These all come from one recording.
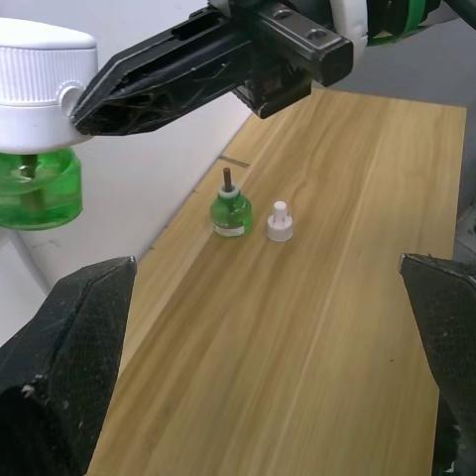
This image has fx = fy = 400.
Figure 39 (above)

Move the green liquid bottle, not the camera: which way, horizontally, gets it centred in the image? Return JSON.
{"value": "right"}
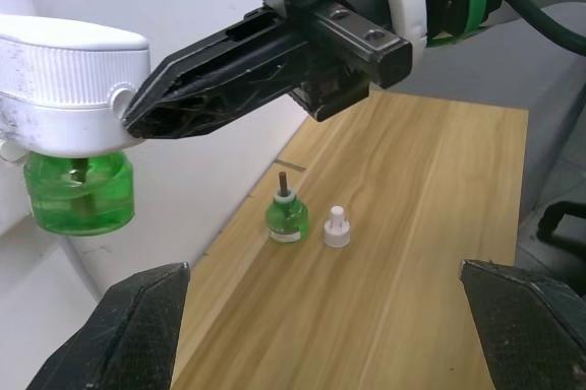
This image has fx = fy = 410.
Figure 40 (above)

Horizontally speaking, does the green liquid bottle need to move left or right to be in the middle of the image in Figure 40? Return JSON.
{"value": "right"}
